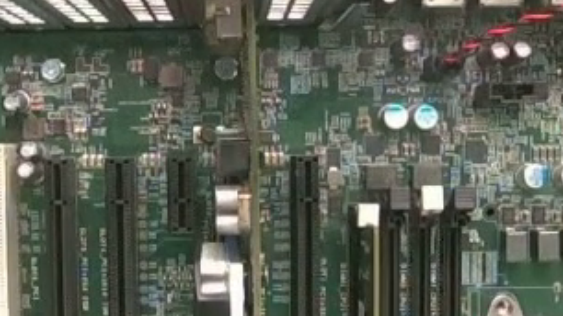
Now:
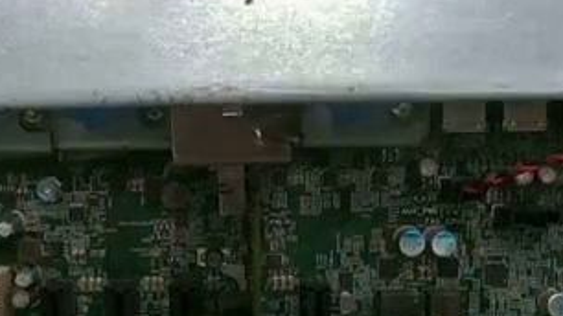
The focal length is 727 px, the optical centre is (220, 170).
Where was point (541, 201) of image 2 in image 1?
[518, 80]
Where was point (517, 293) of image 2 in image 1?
[496, 168]
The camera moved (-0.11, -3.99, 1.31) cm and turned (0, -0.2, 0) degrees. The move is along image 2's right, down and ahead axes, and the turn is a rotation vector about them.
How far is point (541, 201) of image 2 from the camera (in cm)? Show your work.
In image 1: (518, 80)
Lens distortion: small
With the camera's turn undone = (518, 80) rotated by (0, 0.2, 0) degrees = (521, 80)
Disparity in y = 80 - 201 = -121 px
Pixels from centre = 80 - 170 = -90 px
Depth = (focal length · move down - pixels from centre · move ahead) / disparity = (727 · (-3.99) - (-90) · 1.31) / (-121) = (-2900.73 - (-117.9)) / (-121) = -2782.83 / (-121) = 23.0 cm
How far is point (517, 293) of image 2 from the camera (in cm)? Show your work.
In image 1: (496, 168)
Lens distortion: small
With the camera's turn undone = (496, 168) rotated by (0, 0.2, 0) degrees = (499, 168)
Disparity in y = 168 - 293 = -125 px
Pixels from centre = 168 - 170 = -2 px
Depth = (focal length · move down - pixels from centre · move ahead) / disparity = (727 · (-3.99) - (-2) · 1.31) / (-125) = (-2900.73 - (-2.62)) / (-125) = -2898.11 / (-125) = 23.2 cm
